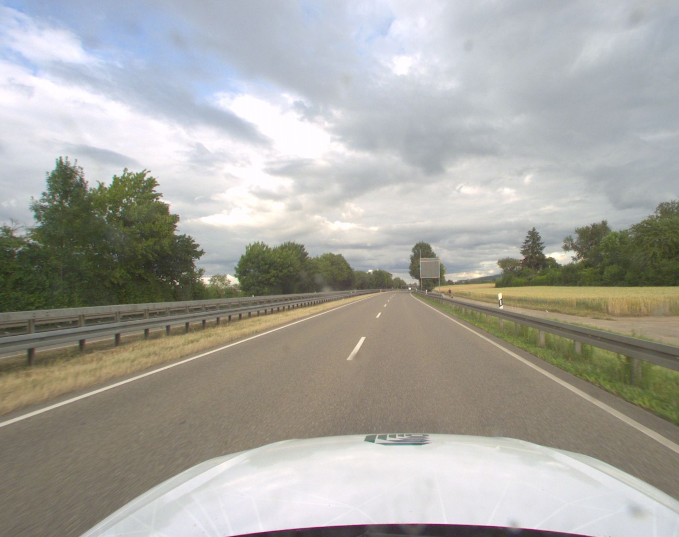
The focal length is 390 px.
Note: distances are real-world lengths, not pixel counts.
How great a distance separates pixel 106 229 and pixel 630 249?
7407cm

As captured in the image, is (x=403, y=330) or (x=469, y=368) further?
(x=403, y=330)

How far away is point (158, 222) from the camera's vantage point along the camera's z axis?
3193cm

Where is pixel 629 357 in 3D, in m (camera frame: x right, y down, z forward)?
(4.52, 1.37, 5.52)

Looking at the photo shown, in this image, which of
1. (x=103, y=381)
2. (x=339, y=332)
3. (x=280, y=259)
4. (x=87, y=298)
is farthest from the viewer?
(x=280, y=259)

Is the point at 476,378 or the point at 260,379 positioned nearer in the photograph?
the point at 476,378

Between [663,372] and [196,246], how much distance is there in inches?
1404

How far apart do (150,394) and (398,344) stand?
19.5 ft

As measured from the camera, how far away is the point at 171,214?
105ft

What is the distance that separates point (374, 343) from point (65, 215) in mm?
24959

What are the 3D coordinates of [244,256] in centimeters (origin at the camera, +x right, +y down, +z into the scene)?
(-1519, -180, 6792)

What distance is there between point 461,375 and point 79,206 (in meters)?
26.7

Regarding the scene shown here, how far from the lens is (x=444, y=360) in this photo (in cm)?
760

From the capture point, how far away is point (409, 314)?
2080 cm

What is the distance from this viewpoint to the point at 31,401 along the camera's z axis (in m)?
6.03

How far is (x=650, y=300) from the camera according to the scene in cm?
2116

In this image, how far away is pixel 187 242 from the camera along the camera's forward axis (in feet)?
119

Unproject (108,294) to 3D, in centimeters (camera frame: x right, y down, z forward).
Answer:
(-1608, 187, 3038)

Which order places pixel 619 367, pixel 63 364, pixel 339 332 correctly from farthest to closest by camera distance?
pixel 339 332
pixel 63 364
pixel 619 367

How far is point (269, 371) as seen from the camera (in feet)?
24.0

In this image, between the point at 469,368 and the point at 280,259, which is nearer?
the point at 469,368

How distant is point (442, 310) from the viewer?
24058 mm

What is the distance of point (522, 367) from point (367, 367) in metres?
2.80
